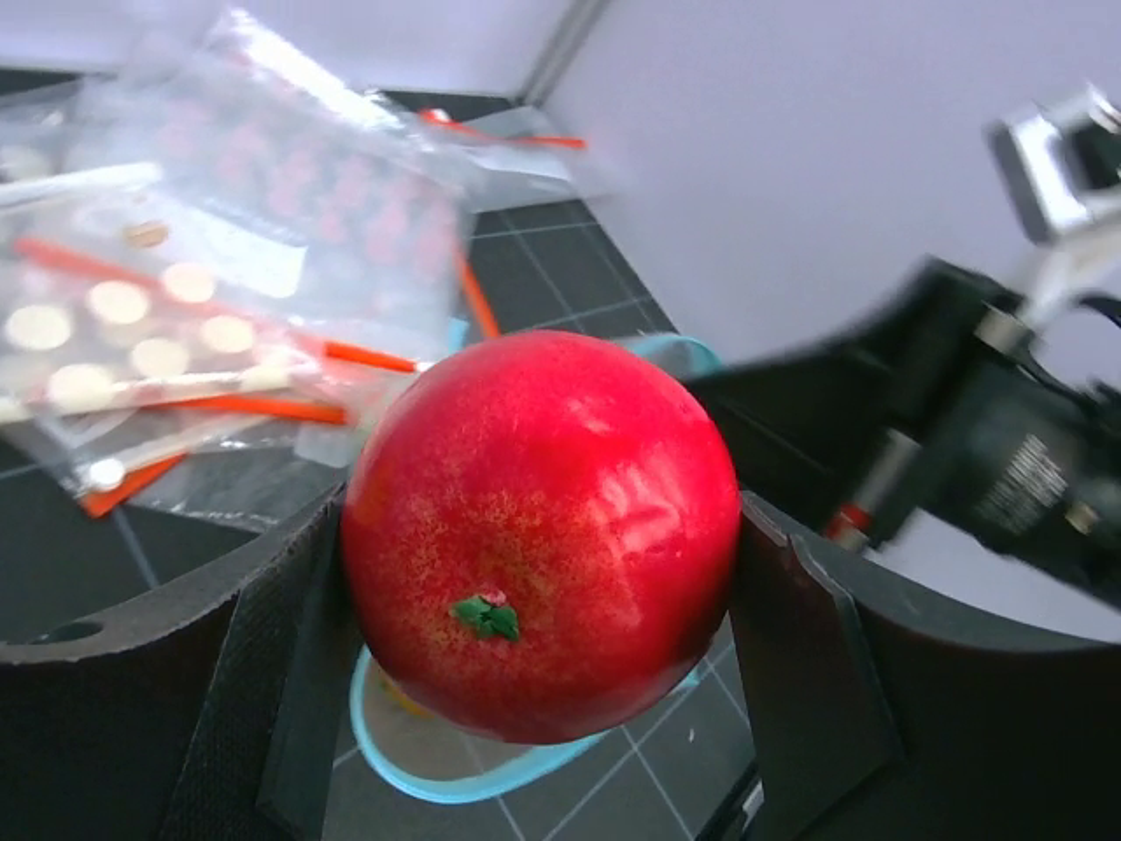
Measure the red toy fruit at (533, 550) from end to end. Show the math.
Real size: about 6.9 cm
Edges: (450, 718), (631, 356)
Size in pixels = sqrt((631 - 450)^2 + (718 - 356)^2) = 405 px
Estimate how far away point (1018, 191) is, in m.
0.211
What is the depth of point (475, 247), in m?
0.643
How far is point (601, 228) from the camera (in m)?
0.783
